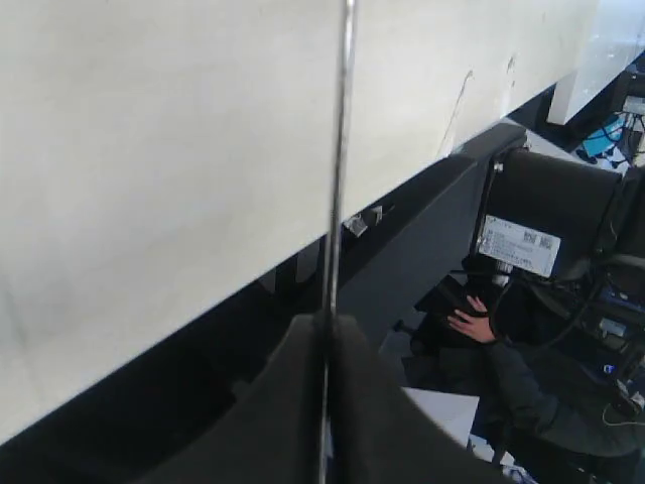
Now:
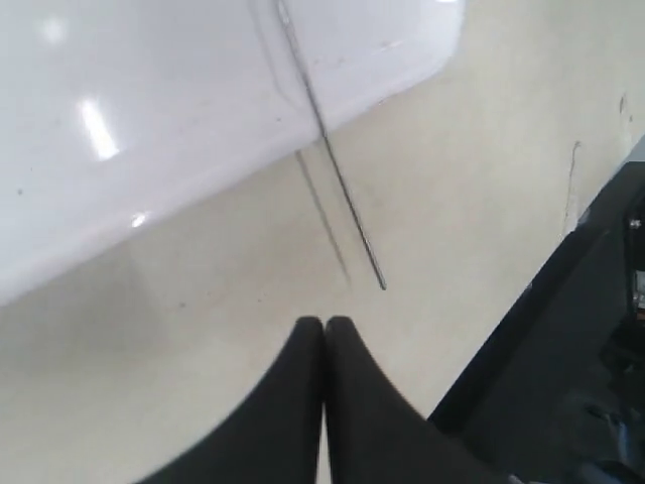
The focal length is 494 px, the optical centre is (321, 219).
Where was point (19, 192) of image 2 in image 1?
out of view
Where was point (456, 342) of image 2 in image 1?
[321, 203]
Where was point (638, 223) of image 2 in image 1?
[501, 167]
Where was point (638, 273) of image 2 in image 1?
[487, 217]
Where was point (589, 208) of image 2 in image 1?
[463, 144]
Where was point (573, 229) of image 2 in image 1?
[447, 155]
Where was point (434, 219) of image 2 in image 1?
[335, 51]
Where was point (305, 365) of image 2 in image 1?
on the gripper
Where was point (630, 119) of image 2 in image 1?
[512, 84]
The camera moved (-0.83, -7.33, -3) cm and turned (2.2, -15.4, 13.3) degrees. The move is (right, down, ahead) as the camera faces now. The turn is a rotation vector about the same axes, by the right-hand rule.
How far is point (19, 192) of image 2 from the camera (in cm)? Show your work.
In image 1: out of view, so can't triangulate
Depth by eye ≈ 12.2 cm
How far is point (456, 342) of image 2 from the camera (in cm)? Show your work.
In image 1: (321, 203)
Lens distortion: small
Corrected for the turn = (321, 203) rotated by (-2.2, 15.4, -13.3) degrees = (454, 206)
Shift in y = 206 − 342 = -136 px
Pixels from centre = 206 − 219 = -13 px
Depth = (focal length × move down − pixels from centre × move ahead) / shift = (494 × (-7.33) − (-13) × (-3)) / (-136) = (-3621.02 − 39) / (-136) = -3660.02 / (-136) = 26.9 cm
